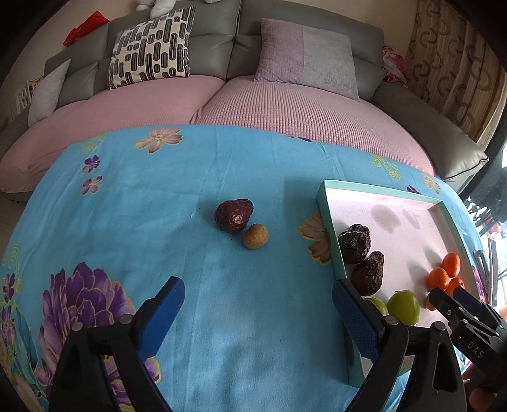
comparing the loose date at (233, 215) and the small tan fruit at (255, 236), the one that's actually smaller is the small tan fruit.
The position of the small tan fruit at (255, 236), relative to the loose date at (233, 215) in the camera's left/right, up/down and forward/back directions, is 2.0 centimetres right, 1.9 centimetres down and 0.2 centimetres back.
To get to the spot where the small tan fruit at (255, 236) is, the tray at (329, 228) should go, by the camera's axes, 7.6 centimetres left, 0.7 centimetres down and 0.9 centimetres back.
